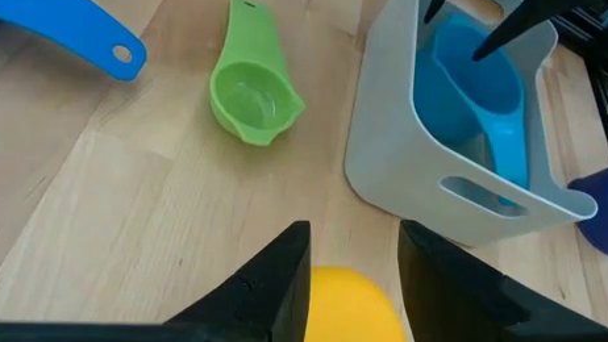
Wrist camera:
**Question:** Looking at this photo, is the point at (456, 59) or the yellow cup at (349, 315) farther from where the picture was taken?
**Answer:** the point at (456, 59)

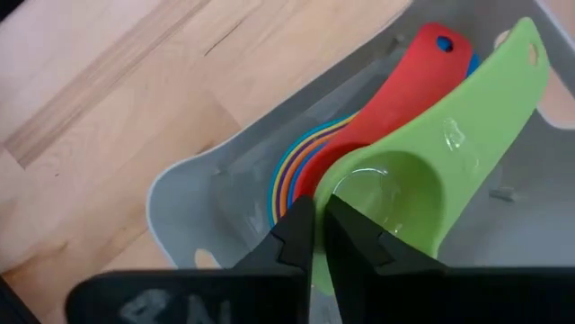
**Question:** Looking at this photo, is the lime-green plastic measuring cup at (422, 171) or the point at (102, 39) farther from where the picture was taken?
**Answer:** the point at (102, 39)

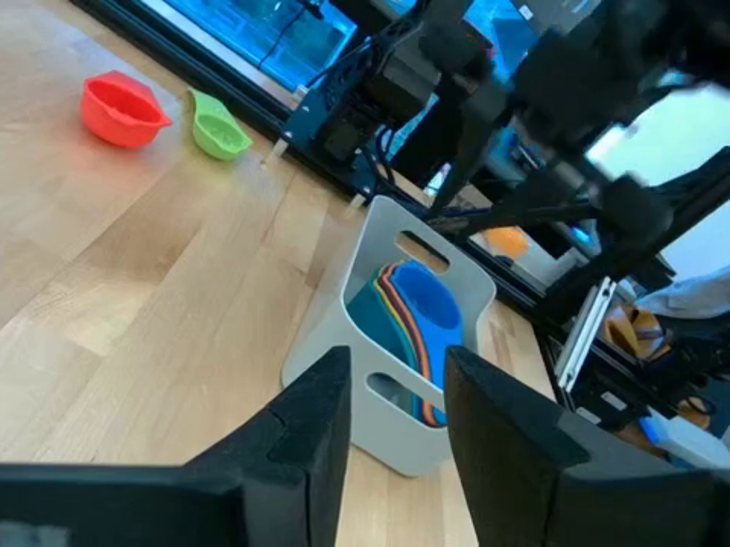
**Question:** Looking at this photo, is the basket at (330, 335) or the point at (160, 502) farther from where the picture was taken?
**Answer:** the basket at (330, 335)

